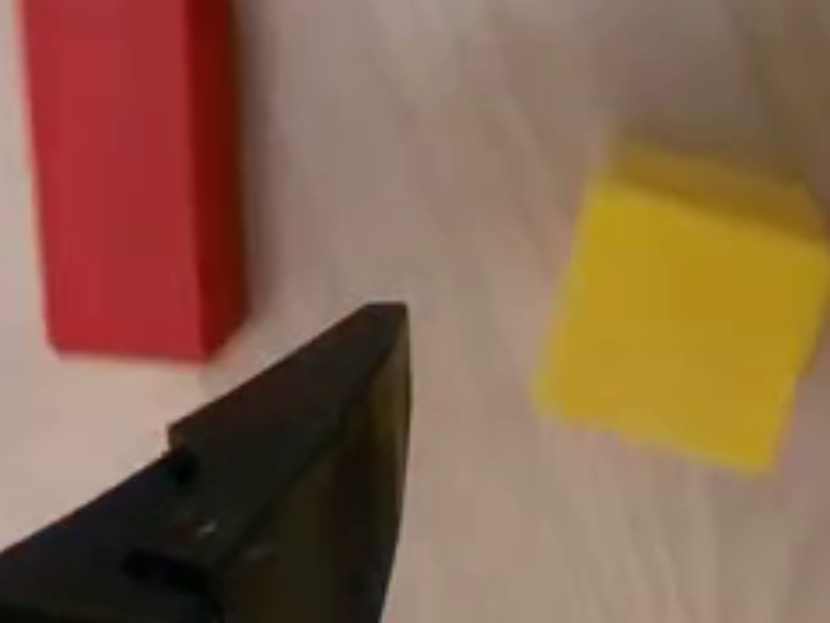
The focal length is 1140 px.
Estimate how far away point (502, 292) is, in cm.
16.5
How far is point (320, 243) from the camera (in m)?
0.166
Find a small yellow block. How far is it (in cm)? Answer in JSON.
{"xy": [688, 306], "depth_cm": 13.1}
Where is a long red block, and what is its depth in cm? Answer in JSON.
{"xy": [124, 78], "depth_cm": 14.8}
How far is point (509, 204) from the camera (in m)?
0.162
